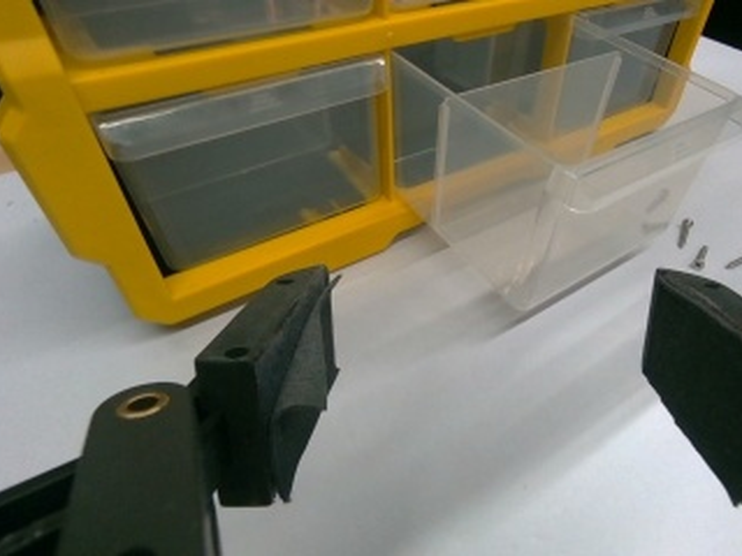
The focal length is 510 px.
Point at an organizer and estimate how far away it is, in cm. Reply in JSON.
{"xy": [233, 154], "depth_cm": 21.5}
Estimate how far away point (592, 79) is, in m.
0.262
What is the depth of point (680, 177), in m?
0.246
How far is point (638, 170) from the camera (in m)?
0.187
